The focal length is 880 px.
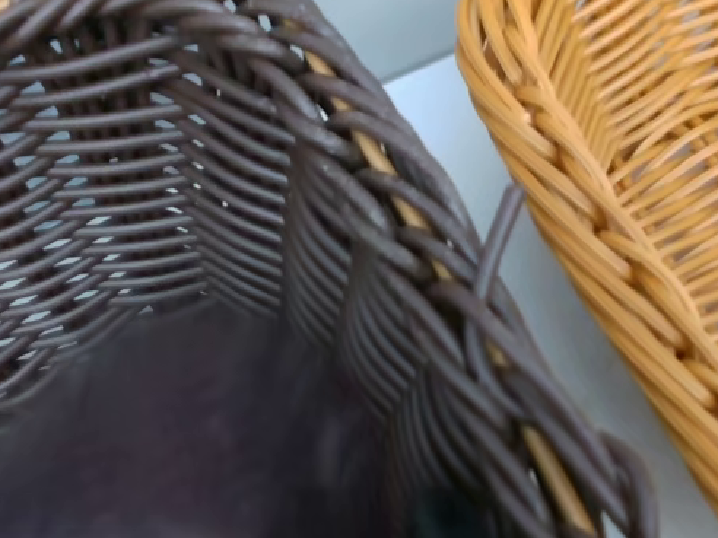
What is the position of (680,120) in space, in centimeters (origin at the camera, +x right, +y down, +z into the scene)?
(7.9, -3.6, 22.3)

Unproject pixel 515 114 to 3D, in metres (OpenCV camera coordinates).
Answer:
(0.027, -0.027, 0.158)

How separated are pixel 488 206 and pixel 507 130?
0.07 meters

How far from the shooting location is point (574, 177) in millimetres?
153

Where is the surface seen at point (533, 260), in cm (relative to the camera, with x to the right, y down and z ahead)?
(4.4, -0.2, 22.5)

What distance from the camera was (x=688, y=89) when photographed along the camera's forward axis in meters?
0.22

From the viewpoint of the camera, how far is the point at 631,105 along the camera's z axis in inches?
8.62

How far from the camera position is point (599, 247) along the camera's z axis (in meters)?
0.15

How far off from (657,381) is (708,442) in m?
0.01

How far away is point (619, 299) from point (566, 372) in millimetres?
65

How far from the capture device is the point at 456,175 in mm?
234

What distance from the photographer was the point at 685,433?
0.487 feet

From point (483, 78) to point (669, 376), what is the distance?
2.42 inches

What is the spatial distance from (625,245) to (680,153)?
0.275 feet

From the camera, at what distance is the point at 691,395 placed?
14.9 cm

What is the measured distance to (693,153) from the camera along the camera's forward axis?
0.728ft

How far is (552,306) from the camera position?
22.0cm
